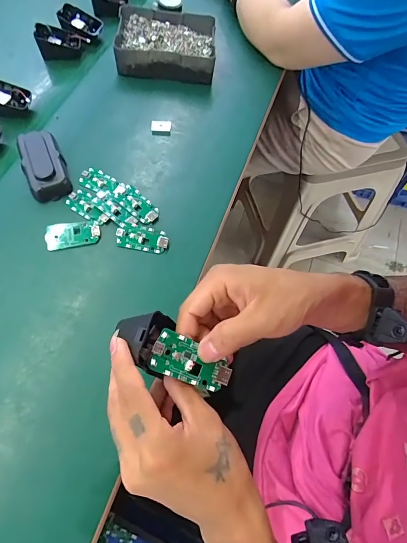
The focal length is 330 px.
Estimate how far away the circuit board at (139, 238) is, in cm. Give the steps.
Endpoints: (115, 234), (169, 243)
Actual span ≈ 6.8 cm
Span in pixels = √((169 - 115)² + (243 - 234)²) = 55 px
Depth = focal length × actual span / span in pixels = 330 × 6.8 / 55 = 40.8 cm
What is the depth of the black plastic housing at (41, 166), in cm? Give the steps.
Endpoints: (34, 131), (53, 201)
Actual span ≈ 9.6 cm
Span in pixels = √((53 - 34)² + (201 - 131)²) = 73 px
Depth = focal length × actual span / span in pixels = 330 × 9.6 / 73 = 43.4 cm
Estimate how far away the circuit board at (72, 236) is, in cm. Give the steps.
Endpoints: (44, 239), (100, 230)
Actual span ≈ 7.0 cm
Span in pixels = √((100 - 44)² + (239 - 230)²) = 57 px
Depth = focal length × actual span / span in pixels = 330 × 7.0 / 57 = 40.5 cm
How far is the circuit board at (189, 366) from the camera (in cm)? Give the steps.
Endpoints: (152, 346), (228, 381)
Actual span ≈ 6.4 cm
Span in pixels = √((228 - 152)² + (381 - 346)²) = 84 px
Depth = focal length × actual span / span in pixels = 330 × 6.4 / 84 = 25.1 cm
